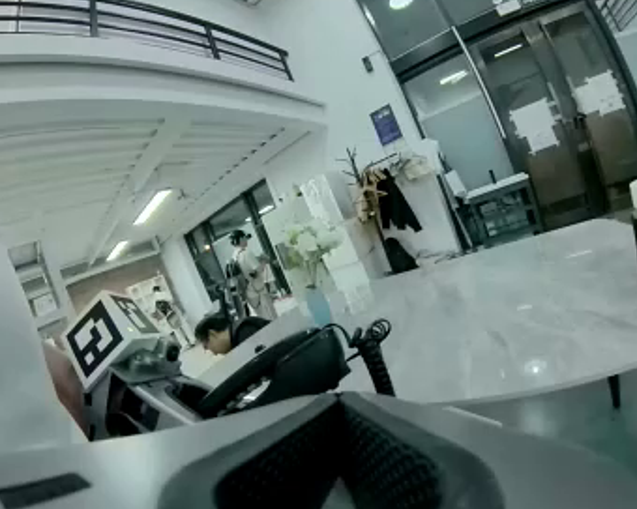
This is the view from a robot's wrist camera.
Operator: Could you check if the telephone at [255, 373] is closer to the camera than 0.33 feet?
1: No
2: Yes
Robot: 1: No
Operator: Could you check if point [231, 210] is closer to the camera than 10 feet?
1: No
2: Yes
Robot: 1: No
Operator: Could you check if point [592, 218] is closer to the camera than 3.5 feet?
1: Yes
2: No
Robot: 2: No
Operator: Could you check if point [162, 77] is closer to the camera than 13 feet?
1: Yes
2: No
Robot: 1: Yes
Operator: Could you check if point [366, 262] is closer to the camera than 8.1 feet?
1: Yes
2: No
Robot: 2: No
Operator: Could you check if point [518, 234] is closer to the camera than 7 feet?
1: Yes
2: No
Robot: 2: No
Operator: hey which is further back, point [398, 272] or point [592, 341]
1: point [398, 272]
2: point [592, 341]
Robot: 1: point [398, 272]
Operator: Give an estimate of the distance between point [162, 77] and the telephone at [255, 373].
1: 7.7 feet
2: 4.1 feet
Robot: 1: 7.7 feet
